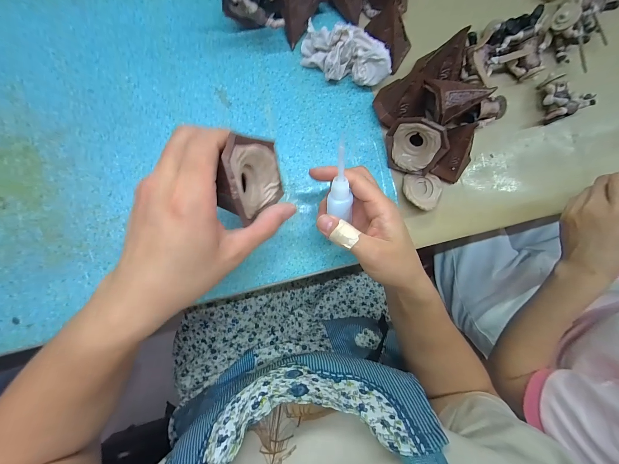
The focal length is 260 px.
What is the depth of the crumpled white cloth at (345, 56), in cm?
30.1
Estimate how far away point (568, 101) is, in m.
0.327
